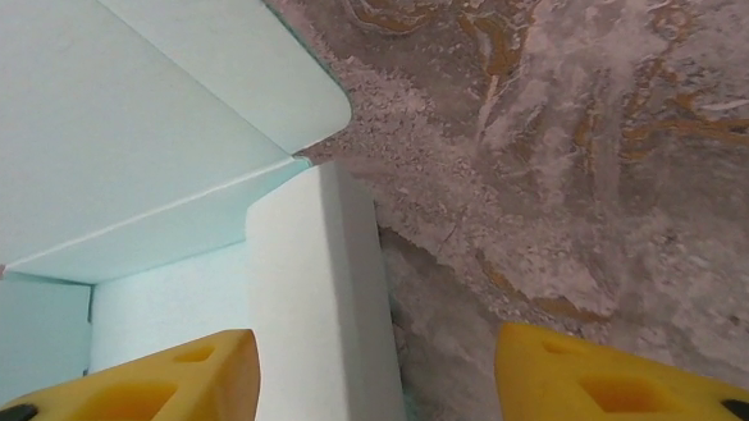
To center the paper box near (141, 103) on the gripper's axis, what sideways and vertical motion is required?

Shift 5.1 cm left and 3.7 cm up.

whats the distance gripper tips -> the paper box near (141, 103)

About 7.1 cm from the paper box near (141, 103).

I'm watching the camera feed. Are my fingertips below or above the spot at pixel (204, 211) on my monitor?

In the photo, the fingertips are below the spot at pixel (204, 211).

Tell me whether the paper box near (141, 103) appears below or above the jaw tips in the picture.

The paper box near (141, 103) appears above the jaw tips in the picture.

